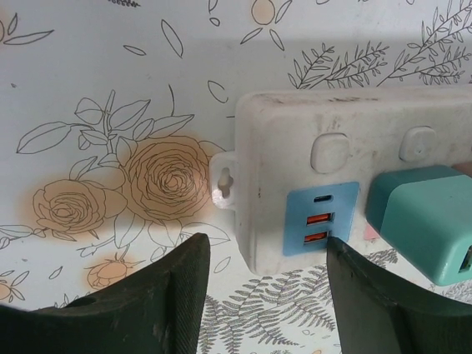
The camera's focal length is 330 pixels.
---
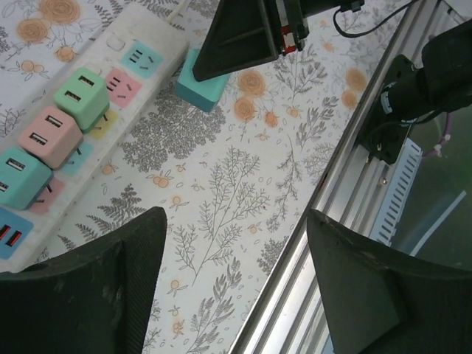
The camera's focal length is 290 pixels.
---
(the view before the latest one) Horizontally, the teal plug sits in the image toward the right.
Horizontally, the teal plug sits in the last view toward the left.
